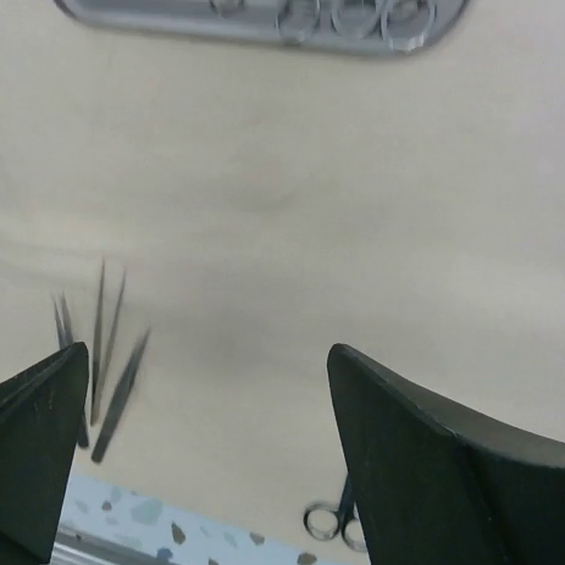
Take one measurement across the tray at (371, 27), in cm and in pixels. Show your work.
Physical size: about 19.5 cm
Edges: (114, 26), (450, 26)
Size in the image = 450 - 114 = 336 px
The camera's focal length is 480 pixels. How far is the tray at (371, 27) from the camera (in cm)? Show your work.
Distance = focal length * physical size / size in the image = 480 * 19.5 / 336 = 27.9 cm
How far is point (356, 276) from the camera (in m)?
0.293
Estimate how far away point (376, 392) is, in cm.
10.5
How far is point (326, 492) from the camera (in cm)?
33.4
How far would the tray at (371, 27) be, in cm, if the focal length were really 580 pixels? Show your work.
Distance = focal length * physical size / size in the image = 580 * 19.5 / 336 = 33.7 cm
